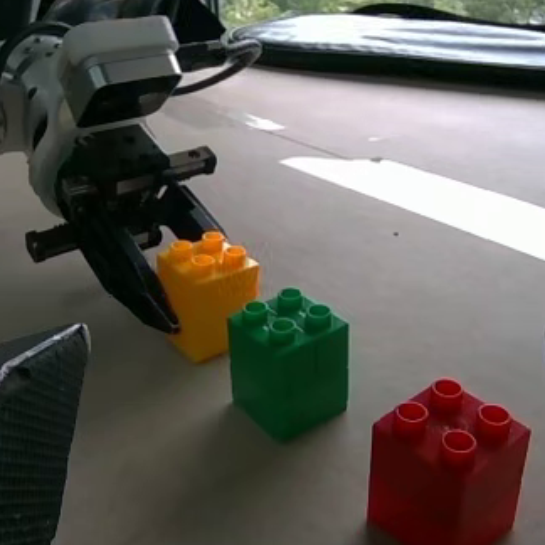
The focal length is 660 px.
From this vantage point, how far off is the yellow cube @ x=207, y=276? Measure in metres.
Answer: Around 0.264 metres.
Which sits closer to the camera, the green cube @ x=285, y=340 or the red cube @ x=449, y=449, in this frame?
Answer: The red cube.
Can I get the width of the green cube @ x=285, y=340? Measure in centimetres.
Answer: Around 4.2 centimetres.
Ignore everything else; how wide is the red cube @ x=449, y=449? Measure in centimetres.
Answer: Around 4.8 centimetres.
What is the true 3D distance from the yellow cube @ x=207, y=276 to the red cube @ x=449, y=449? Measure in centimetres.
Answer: Around 12.7 centimetres.
